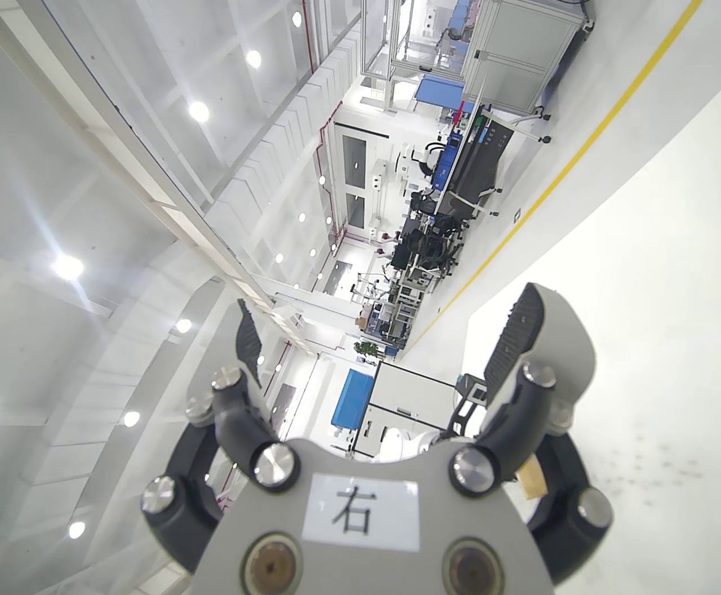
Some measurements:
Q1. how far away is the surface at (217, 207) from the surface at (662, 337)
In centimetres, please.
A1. 439.2

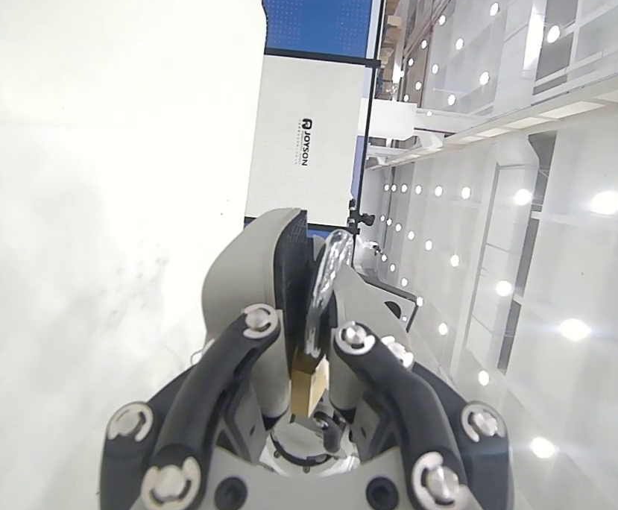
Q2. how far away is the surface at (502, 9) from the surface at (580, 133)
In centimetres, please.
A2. 367.3

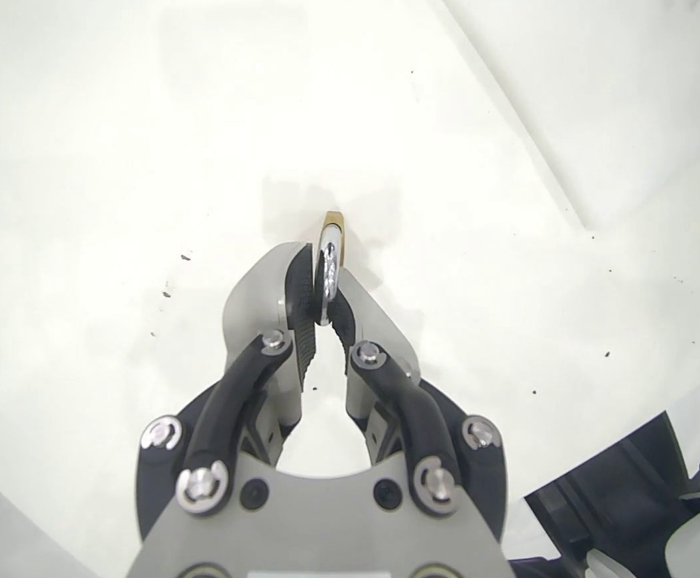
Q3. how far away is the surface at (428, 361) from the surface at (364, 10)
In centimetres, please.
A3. 18.0

